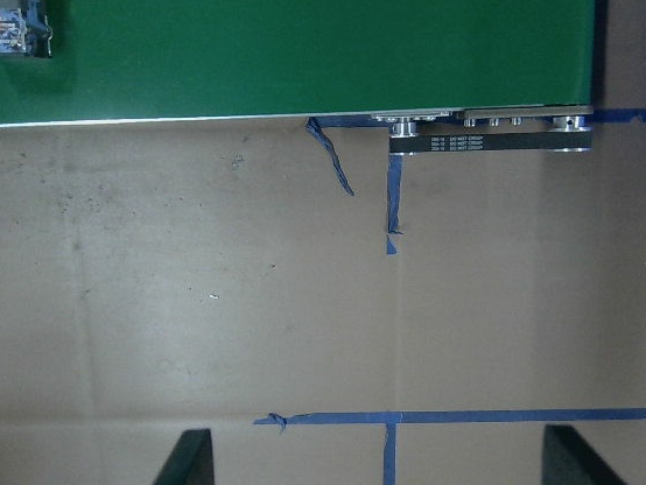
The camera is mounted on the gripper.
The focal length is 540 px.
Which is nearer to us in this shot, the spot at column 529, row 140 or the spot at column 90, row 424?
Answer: Should be the spot at column 529, row 140.
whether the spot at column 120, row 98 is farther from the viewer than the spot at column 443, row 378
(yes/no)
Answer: No.
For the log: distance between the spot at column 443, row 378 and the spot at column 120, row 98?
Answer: It's about 31.7 centimeters.
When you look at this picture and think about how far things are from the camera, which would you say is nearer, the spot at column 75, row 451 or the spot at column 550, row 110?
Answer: The spot at column 550, row 110 is nearer.
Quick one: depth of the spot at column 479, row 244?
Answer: It's 41.8 centimeters away.
